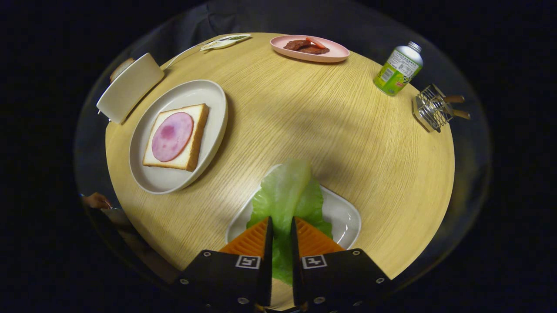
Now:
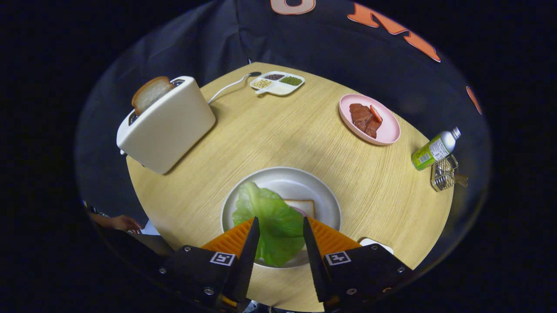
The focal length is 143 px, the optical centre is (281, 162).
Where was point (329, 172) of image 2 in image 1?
[238, 86]
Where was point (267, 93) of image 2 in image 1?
[212, 49]
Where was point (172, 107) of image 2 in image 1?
[132, 73]
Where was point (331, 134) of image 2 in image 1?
[256, 60]
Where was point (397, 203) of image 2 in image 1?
[351, 121]
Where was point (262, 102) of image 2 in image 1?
[205, 56]
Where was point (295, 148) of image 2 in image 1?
[212, 76]
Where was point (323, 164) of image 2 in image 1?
[234, 81]
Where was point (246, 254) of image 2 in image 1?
on the gripper
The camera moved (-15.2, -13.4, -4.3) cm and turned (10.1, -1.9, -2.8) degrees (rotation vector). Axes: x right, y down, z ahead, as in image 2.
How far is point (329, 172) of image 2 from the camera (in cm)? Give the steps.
Same point in image 1: (238, 86)
Lens distortion: too large to triangulate
Depth by eye ~ 26.7 cm
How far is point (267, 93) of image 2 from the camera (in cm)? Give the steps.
Same point in image 1: (212, 49)
Lens distortion: too large to triangulate
Depth by eye ~ 39.2 cm
